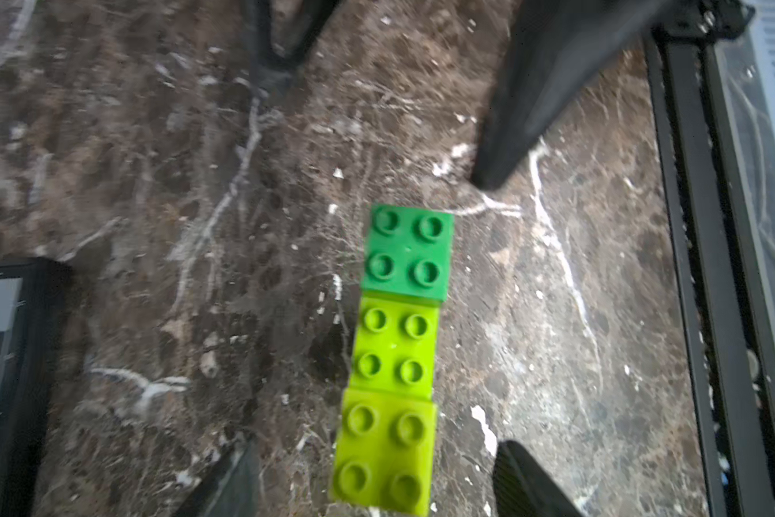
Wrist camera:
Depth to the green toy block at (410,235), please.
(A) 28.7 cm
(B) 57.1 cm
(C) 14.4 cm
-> (C)
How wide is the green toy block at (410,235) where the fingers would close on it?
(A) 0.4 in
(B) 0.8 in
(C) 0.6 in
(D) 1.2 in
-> (D)
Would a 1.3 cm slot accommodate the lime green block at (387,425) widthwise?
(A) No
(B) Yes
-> (A)
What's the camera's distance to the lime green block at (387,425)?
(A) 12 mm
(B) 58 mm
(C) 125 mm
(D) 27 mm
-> (C)
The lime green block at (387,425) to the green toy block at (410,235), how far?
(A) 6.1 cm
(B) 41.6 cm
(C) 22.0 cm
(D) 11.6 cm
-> (A)
